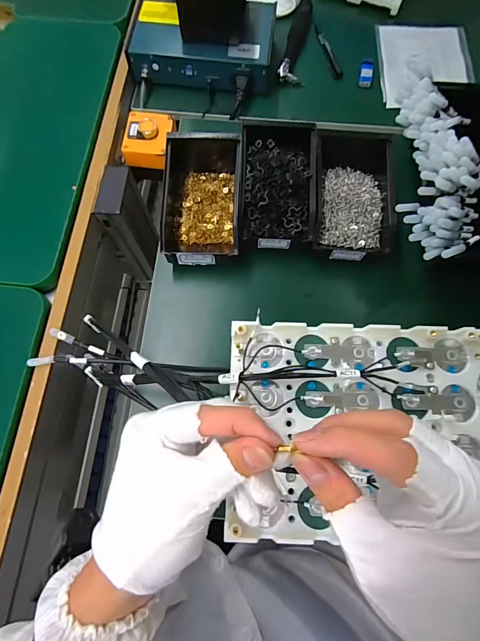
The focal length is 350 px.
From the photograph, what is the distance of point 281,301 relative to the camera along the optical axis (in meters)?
0.505

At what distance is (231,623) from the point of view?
0.371 meters

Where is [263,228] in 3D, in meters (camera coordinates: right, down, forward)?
(0.032, -0.125, 0.471)

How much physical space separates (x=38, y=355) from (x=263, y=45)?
1.926 feet

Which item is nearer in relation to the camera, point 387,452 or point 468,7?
point 387,452

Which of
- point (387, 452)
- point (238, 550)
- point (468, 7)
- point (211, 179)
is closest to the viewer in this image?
point (387, 452)

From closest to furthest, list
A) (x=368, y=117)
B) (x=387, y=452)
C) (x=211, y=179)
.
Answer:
(x=387, y=452)
(x=211, y=179)
(x=368, y=117)

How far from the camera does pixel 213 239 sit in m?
0.502

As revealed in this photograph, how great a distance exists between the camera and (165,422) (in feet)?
0.646

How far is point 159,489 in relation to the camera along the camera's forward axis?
0.188 m

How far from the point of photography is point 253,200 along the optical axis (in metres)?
0.471

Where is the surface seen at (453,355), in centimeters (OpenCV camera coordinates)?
(19.4, 3.2, 31.5)

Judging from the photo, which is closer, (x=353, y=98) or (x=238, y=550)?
(x=238, y=550)

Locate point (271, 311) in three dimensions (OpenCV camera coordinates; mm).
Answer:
(45, -13, 509)

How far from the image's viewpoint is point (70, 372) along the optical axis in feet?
1.563

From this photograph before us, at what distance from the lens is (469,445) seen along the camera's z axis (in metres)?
0.295

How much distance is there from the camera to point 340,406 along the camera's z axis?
30.4cm

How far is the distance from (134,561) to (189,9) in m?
0.682

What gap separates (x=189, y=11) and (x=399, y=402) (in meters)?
0.618

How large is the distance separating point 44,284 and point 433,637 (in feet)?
1.657

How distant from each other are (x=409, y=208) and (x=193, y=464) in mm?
383

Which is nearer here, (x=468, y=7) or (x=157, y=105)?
(x=157, y=105)

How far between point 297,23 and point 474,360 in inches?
26.89
